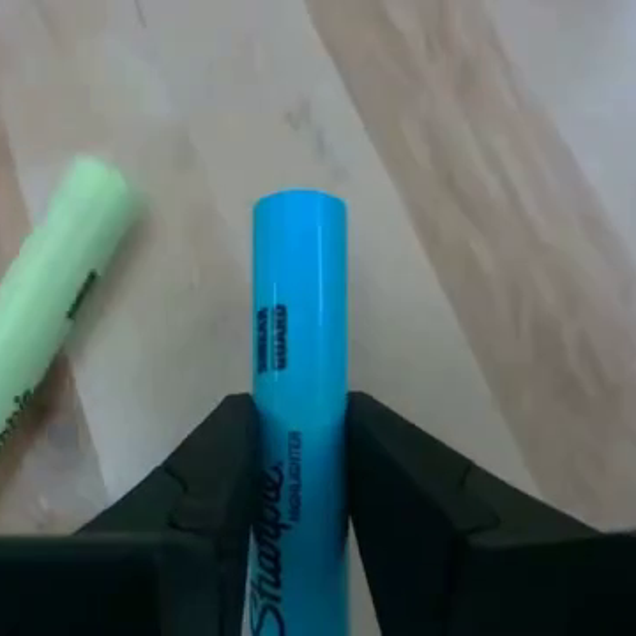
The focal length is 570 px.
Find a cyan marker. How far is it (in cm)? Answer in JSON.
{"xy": [294, 370], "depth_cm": 9.7}
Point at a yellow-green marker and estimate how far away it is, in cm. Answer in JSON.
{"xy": [7, 384], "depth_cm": 11.4}
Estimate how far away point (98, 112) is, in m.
0.149
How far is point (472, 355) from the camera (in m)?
0.131
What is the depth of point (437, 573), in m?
0.063
